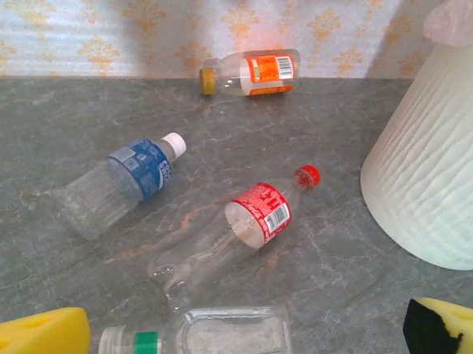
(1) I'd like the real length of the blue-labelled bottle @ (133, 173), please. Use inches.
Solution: 6.4 in
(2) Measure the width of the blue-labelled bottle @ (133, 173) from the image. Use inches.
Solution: 2.4 in
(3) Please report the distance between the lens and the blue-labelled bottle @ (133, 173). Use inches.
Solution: 13.5 in
